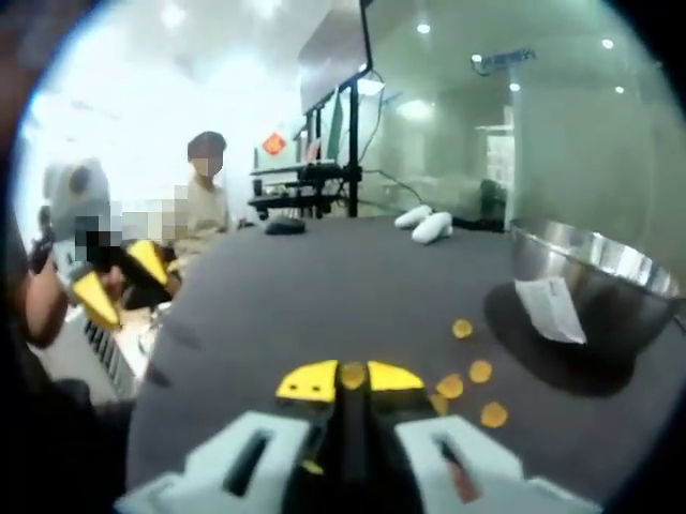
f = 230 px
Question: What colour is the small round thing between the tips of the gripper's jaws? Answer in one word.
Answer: Yellow

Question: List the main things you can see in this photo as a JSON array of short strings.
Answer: ["gripper with yellow tips", "small yellow round pieces", "metal bowl", "white label or packet", "dark grey table", "white controllers", "screen on a stand", "seated person", "second gripper with yellow tips", "glass wall"]

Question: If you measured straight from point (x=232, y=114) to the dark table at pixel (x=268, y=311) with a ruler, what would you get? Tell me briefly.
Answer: ~3.82 m

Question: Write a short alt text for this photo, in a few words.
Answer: Gripper working at a grey table

